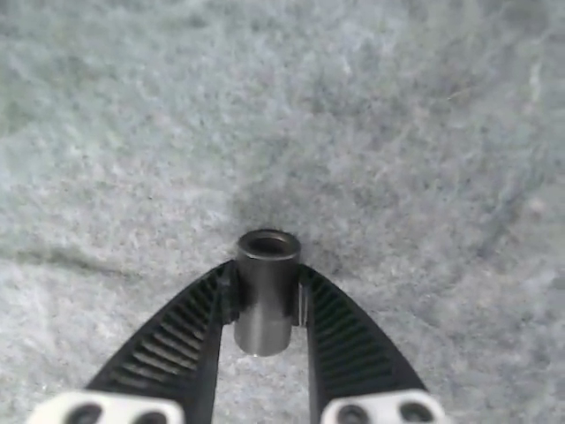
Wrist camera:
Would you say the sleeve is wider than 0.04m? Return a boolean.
false

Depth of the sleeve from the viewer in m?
0.108m

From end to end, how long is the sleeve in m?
0.038m

